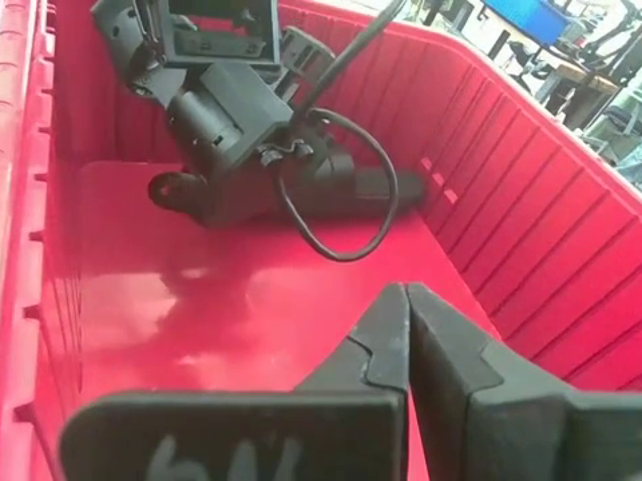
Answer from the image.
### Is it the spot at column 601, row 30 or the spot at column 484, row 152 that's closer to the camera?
the spot at column 484, row 152

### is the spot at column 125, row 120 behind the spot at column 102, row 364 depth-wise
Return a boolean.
true

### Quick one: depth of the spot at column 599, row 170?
approximately 15.1 inches

